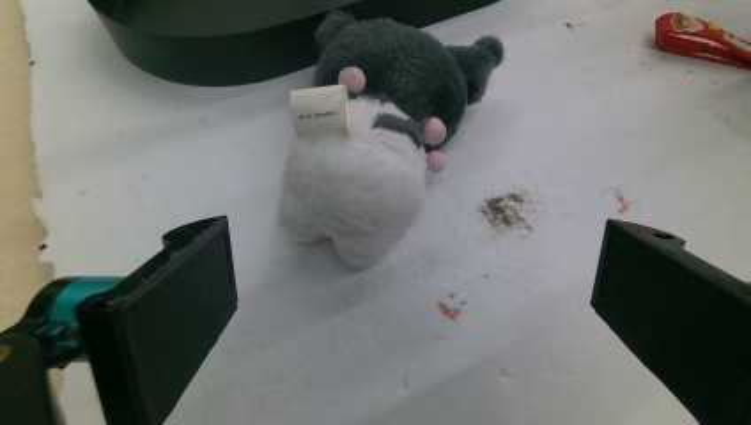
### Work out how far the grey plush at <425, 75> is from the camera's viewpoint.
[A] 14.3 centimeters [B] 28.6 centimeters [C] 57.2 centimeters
A

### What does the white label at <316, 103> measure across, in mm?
17 millimeters.

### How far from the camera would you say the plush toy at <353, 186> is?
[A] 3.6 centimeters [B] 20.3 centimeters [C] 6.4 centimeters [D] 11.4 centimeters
D

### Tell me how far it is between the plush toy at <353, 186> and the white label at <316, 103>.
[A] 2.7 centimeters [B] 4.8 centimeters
A

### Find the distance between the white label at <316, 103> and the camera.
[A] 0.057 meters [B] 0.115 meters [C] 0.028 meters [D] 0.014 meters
B

